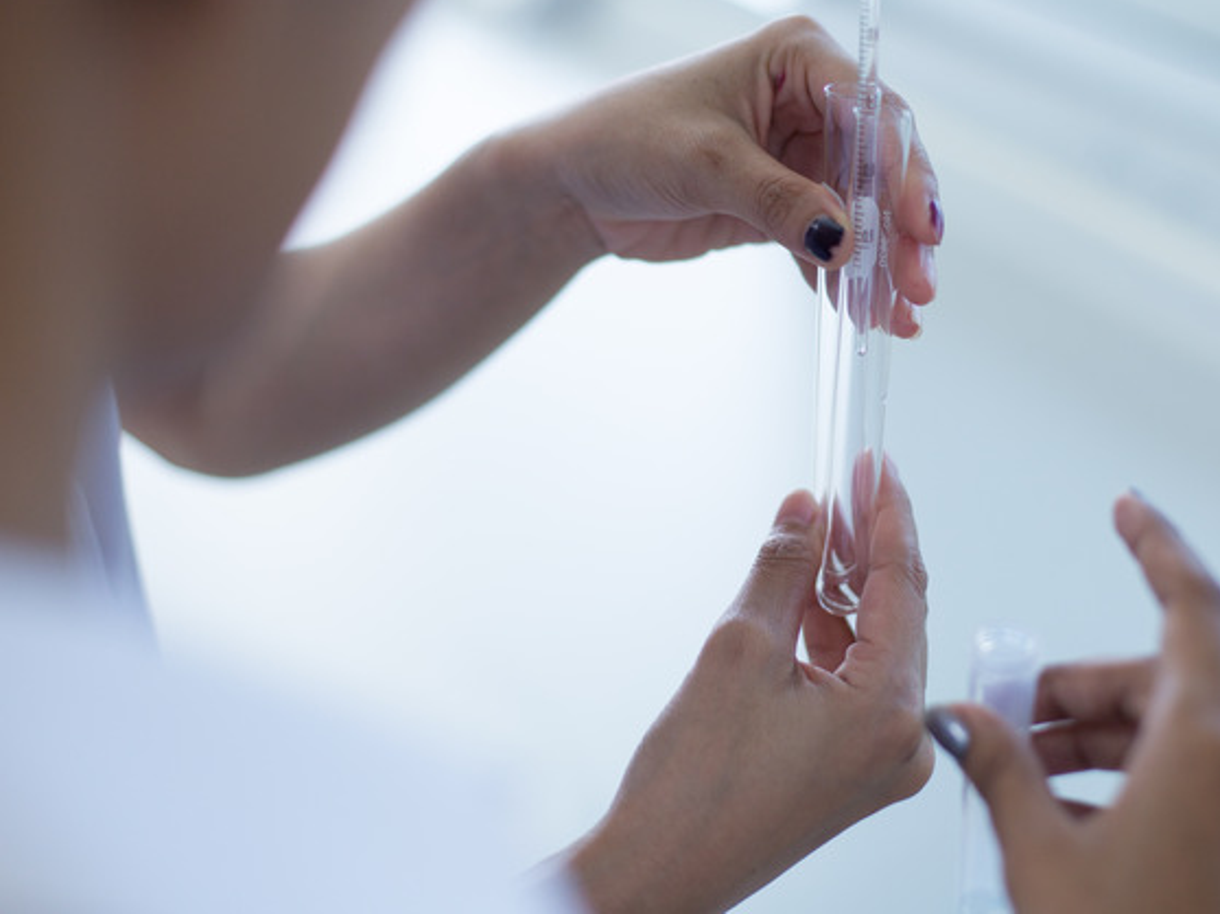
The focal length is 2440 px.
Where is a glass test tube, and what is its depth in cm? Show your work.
Position in the image: (858, 333)
Endpoints: (840, 613), (866, 92)
Size in the image = √((866 − 840)² + (613 − 92)²) = 522 px
Physical size ≈ 16.3 cm
Depth = focal length × physical size ÷ size in the image = 2440 × 16.3 ÷ 522 = 76.2 cm
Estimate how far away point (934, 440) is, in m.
0.943
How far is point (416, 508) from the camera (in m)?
0.950
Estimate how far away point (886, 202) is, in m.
0.761
